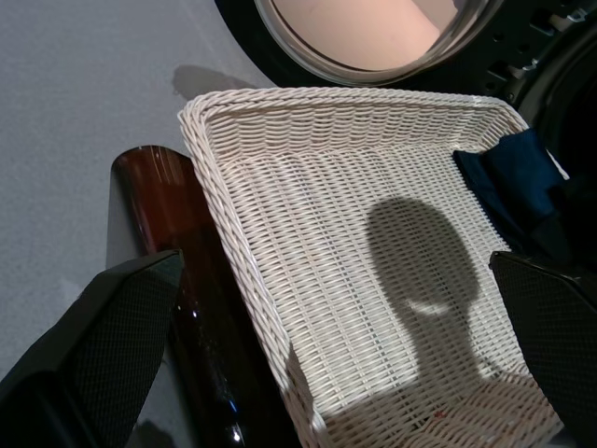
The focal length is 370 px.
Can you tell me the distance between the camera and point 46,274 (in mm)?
563

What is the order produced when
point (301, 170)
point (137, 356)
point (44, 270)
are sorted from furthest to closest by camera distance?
1. point (44, 270)
2. point (301, 170)
3. point (137, 356)

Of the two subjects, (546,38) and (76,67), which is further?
(76,67)

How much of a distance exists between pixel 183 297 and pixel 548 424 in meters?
0.284

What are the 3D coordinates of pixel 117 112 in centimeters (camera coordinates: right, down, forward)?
(-35.2, -22.8, 71.9)

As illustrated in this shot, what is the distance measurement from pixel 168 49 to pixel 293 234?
0.706 meters

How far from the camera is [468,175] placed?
0.457 m

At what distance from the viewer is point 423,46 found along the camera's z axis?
0.437 metres

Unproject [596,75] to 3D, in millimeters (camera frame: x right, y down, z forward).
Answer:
(346, -176, 417)

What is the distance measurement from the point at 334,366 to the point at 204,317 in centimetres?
10.7

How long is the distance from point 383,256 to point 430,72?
10.51 inches

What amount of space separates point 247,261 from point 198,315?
6.2 cm

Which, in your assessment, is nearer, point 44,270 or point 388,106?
point 388,106

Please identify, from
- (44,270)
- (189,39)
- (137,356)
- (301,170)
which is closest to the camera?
(137,356)

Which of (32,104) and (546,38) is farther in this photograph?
(32,104)

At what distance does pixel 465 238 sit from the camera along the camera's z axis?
412 mm

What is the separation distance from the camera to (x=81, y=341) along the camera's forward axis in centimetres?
6.5

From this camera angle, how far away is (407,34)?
42.7 cm

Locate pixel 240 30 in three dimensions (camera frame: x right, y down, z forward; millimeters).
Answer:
(-77, -278, 511)

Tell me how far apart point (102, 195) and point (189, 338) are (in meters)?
0.487

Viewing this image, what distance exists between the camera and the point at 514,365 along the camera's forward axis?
34.7 centimetres

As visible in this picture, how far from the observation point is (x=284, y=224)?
1.064ft

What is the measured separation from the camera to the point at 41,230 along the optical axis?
58.9cm
